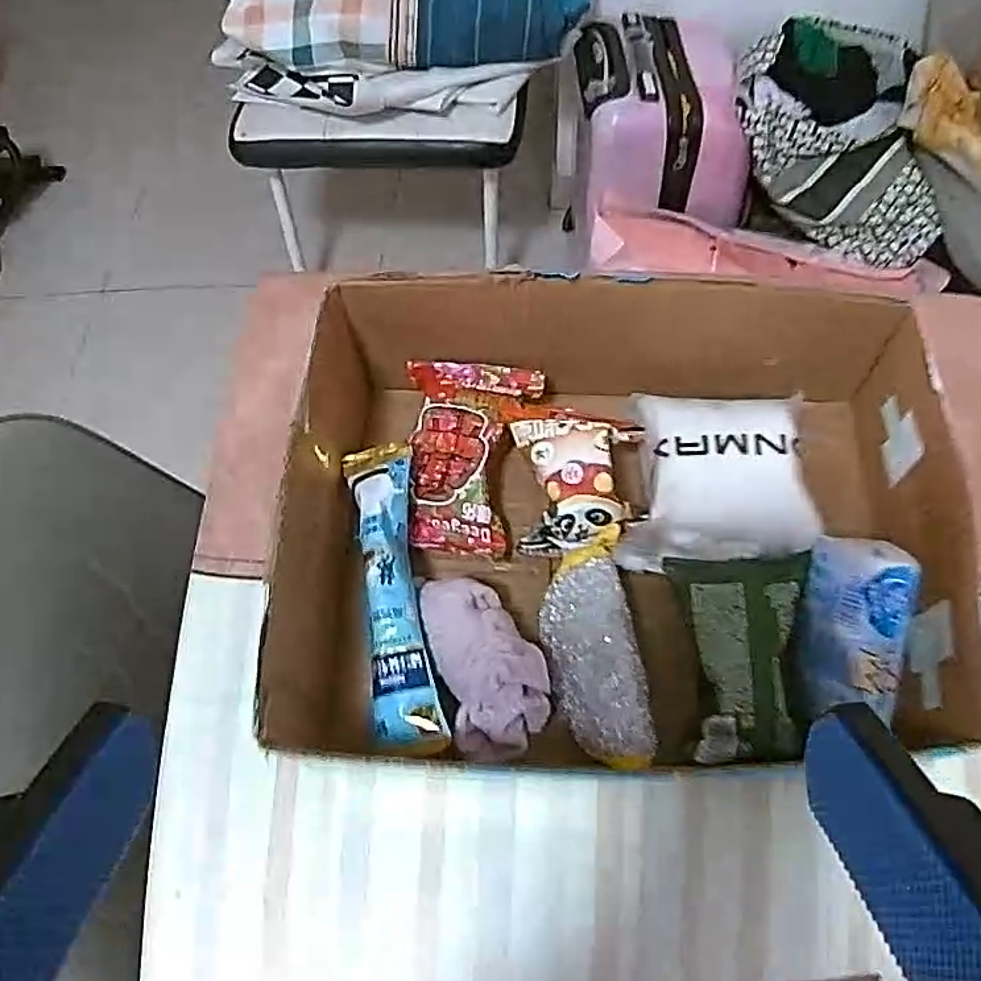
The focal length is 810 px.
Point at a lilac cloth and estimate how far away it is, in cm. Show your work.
Pixel: (499, 667)
Edges: (441, 677), (540, 650)
Span in the image = √((540 − 441)² + (677 − 650)²) = 103 px
True span ≈ 5.1 cm
Distance = focal length × true span ÷ span in the image = 810 × 5.1 ÷ 103 = 40.1 cm
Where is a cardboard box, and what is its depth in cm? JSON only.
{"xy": [608, 315], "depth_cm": 43.5}
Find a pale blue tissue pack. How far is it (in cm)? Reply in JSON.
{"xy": [859, 619], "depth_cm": 34.9}
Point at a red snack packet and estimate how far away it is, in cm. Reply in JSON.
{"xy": [459, 460], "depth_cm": 44.7}
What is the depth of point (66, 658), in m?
0.430
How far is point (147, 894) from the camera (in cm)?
38.5
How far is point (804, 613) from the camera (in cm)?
38.8
